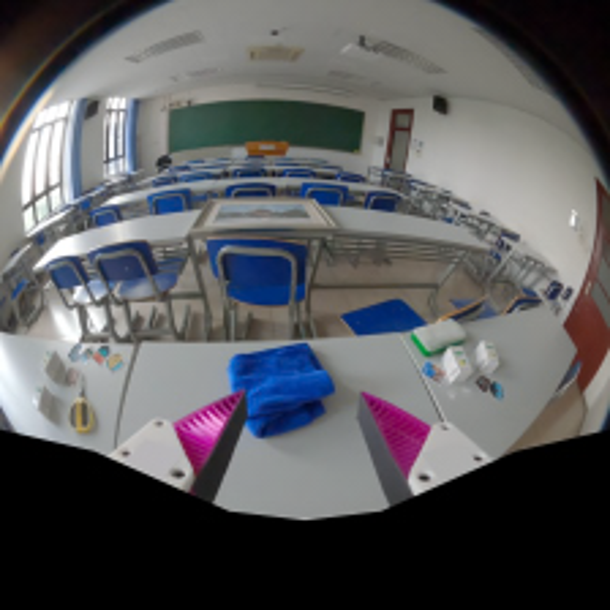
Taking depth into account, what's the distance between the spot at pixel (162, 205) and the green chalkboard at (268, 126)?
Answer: 5.37 m
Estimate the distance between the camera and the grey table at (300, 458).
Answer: 0.31 m
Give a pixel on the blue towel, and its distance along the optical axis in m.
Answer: (279, 385), 0.37 m
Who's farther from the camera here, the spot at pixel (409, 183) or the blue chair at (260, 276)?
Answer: the spot at pixel (409, 183)
